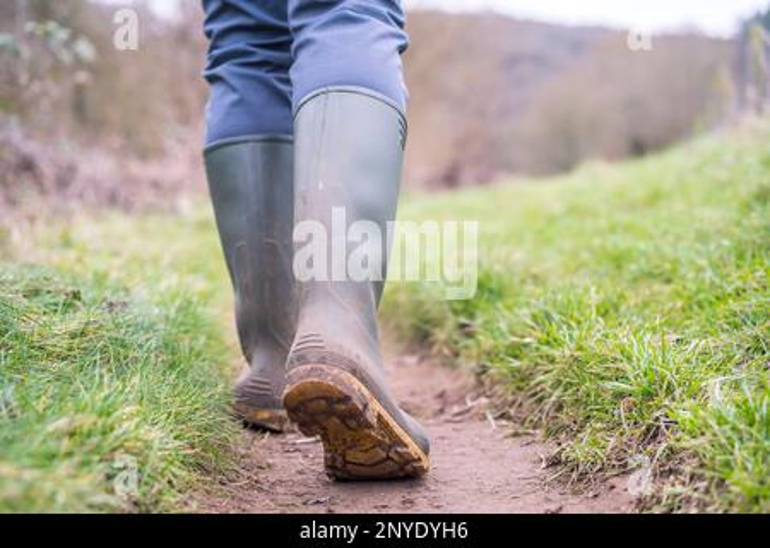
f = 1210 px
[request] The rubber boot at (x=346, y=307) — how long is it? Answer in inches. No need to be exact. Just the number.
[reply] 15
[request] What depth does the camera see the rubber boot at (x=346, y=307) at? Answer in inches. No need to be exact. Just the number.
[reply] 47
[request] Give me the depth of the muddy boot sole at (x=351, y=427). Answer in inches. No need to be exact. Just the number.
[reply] 46
